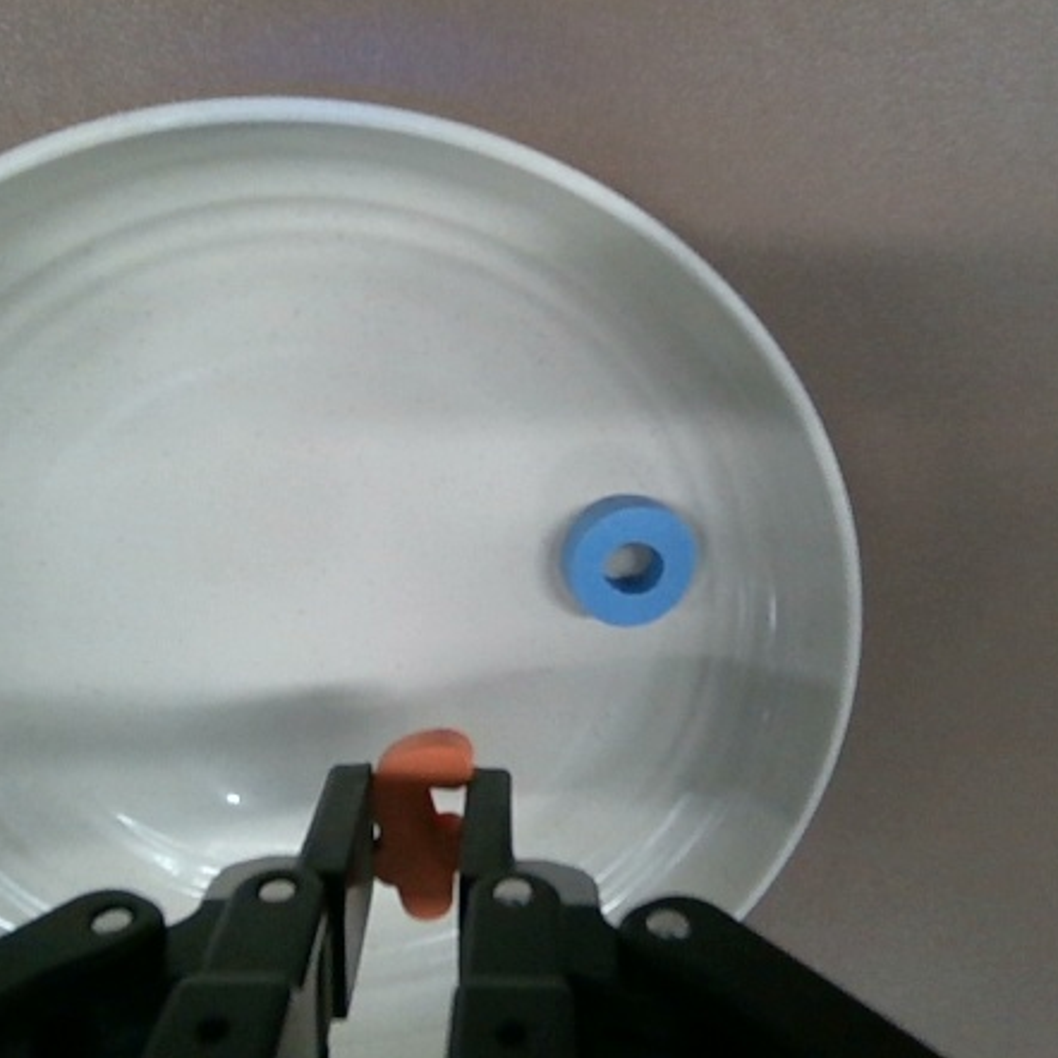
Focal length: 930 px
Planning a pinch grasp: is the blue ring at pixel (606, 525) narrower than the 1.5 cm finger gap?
No.
